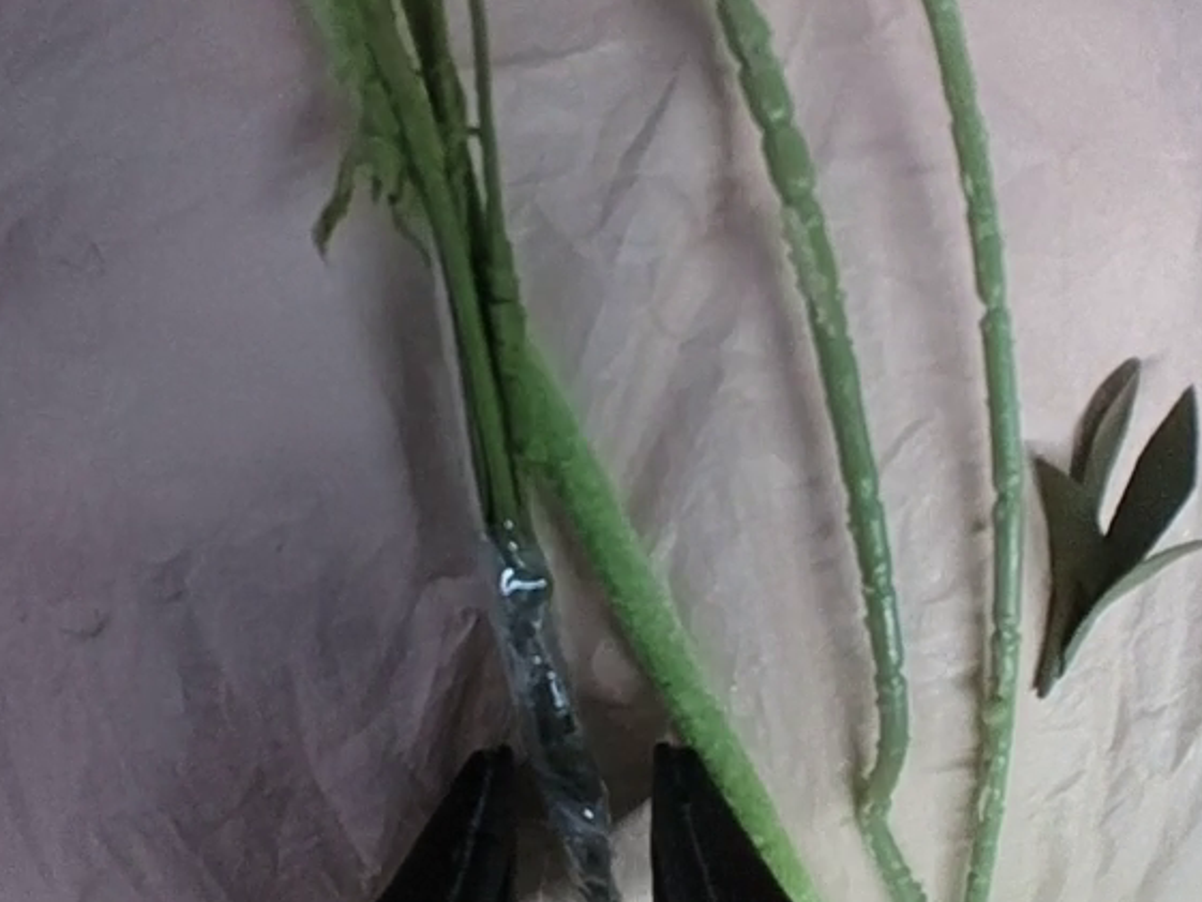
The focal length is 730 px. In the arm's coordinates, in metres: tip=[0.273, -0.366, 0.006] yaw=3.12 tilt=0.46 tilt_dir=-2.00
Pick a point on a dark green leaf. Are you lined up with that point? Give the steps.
Dark green leaf: at (1160, 485)
Spot straight below the gripper: (583, 779)
Gap right in the picture ≈ 0.096 m
Gap up in the picture ≈ 0.038 m
Picture right, in the arm's axes = (cos(yaw), sin(yaw)) = (cos(3.12), sin(3.12)) = (-1.000, 0.022)
Picture up, in the arm's axes = (-sin(yaw), cos(yaw)) = (-0.022, -1.000)
Move = gap right * picture right + gap up * picture up = 0.096 * (-1.000, 0.022) + 0.038 * (-0.022, -1.000) = (-0.097, -0.036) m
Target = tip + move = (0.273, -0.366) + (-0.097, -0.036) = (0.176, -0.402) m
Length of the move = sqrt((-0.097)^2 + (-0.036)^2) = 0.103 m
Lined up (within 0.02 m)? 0.103 >= 0.02, so no
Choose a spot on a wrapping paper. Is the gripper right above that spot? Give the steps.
Wrapping paper: at (204, 678)
Spot straight below the gripper: (583, 779)
Gap right in the picture ≈ -0.049 m
Gap up in the picture ≈ 0.018 m
Picture right, in the arm's axes = (cos(yaw), sin(yaw)) = (cos(3.12), sin(3.12)) = (-1.000, 0.022)
Picture up, in the arm's axes = (-sin(yaw), cos(yaw)) = (-0.022, -1.000)
Move = gap right * picture right + gap up * picture up = -0.049 * (-1.000, 0.022) + 0.018 * (-0.022, -1.000) = (0.049, -0.019) m
Target = tip + move = (0.273, -0.366) + (0.049, -0.019) = (0.322, -0.385) m
Length of the move = sqrt(0.049^2 + (-0.019)^2) = 0.053 m
Lined up (within 0.02 m)? 0.053 >= 0.02, so no
